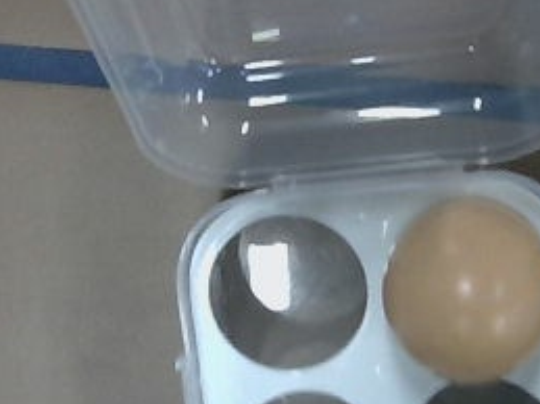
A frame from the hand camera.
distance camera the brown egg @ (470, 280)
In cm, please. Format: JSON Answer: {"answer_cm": 22.1}
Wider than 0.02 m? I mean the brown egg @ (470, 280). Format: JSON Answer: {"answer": true}
